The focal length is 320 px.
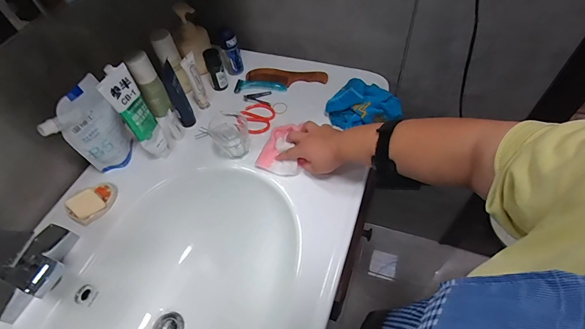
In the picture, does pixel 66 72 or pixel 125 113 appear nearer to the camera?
pixel 125 113

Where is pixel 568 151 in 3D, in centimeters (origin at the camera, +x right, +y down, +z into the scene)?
(21.9, -1.1, 25.9)

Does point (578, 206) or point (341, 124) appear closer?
point (578, 206)

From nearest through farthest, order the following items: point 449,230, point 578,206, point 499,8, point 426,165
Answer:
point 578,206
point 426,165
point 499,8
point 449,230

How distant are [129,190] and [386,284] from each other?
1.09 metres

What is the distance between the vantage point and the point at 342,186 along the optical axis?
0.57 meters

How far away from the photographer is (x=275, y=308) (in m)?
0.72

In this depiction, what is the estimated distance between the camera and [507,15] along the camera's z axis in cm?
59.1

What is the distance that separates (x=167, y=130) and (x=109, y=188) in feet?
0.48

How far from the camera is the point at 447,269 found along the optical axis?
4.234 feet

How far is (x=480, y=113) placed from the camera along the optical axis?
0.78 metres

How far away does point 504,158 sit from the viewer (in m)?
0.31

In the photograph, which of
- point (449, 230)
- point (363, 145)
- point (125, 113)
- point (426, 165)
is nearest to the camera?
point (426, 165)

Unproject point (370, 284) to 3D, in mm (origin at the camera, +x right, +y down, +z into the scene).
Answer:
(321, 498, 1344)

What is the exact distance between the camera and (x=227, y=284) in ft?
2.30

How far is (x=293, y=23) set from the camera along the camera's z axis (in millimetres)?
758

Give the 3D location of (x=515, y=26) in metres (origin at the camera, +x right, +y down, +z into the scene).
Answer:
(0.419, -0.259, 0.610)

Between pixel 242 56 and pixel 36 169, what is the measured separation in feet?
1.58

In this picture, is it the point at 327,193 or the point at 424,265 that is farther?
the point at 424,265

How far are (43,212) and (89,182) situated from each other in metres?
0.09

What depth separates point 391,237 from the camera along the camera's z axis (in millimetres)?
1363

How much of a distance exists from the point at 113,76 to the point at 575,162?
1.821ft

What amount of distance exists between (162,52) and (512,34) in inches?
26.79
